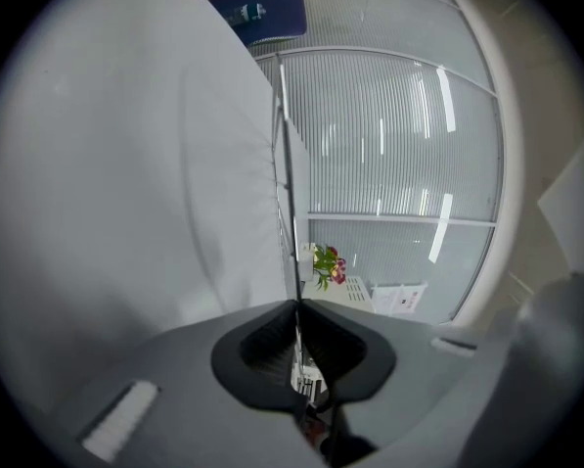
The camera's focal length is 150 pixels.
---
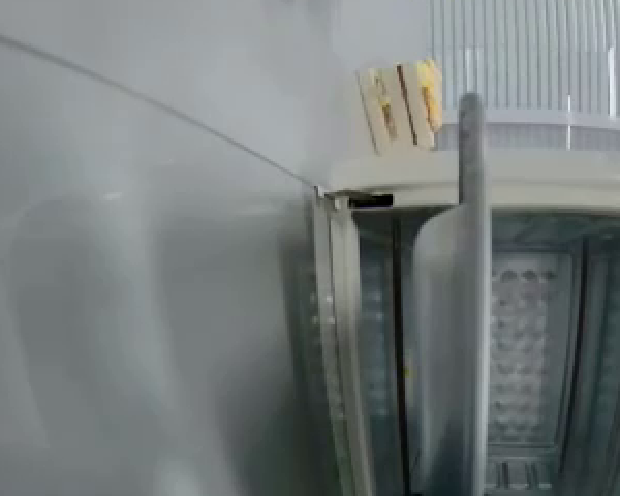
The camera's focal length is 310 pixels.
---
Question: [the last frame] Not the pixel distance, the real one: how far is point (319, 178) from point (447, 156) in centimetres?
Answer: ~9.5 centimetres.

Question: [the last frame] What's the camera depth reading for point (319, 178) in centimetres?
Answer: ~22.7 centimetres.

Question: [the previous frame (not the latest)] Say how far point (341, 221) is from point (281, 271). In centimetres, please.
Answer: ~65.7 centimetres.

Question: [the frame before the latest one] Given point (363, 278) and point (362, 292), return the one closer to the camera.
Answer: Point (362, 292).

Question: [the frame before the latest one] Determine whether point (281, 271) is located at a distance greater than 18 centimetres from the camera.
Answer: Yes.

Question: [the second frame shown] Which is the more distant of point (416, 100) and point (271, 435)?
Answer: Point (416, 100).

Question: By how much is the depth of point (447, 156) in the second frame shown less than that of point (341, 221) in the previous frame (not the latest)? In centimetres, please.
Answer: 71.1 centimetres.

